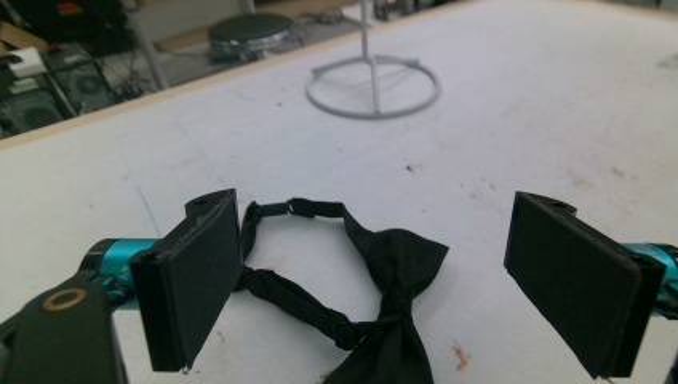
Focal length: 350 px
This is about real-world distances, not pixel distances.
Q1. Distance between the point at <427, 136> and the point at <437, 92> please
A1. They're about 7.8 centimeters apart.

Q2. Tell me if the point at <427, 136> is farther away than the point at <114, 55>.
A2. No

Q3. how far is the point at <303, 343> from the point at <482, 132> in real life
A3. About 22.3 centimeters apart.

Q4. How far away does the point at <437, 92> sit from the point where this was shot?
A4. I'd say 34.3 centimeters.

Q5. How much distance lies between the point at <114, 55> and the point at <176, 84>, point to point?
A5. Roughly 62.2 centimeters in a straight line.

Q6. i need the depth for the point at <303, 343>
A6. The point at <303, 343> sits about 16.7 centimeters away.

